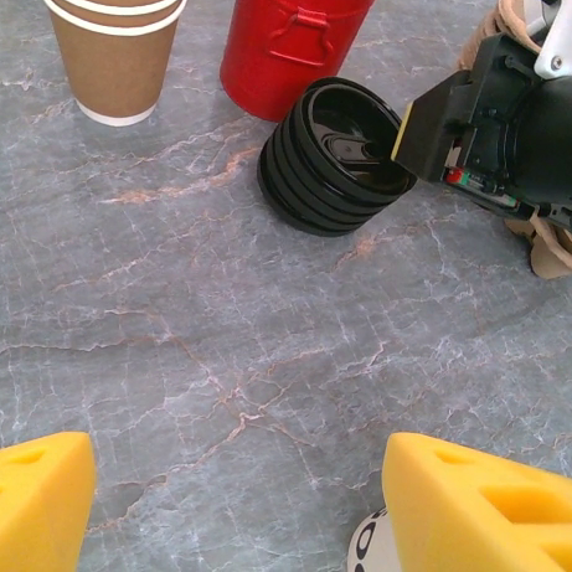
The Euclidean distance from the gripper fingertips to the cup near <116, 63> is 27.0 centimeters.
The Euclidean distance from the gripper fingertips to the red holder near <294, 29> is 29.2 centimeters.
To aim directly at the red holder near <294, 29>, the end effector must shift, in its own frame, up.
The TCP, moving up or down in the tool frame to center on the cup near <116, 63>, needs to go 5.9 centimeters up.
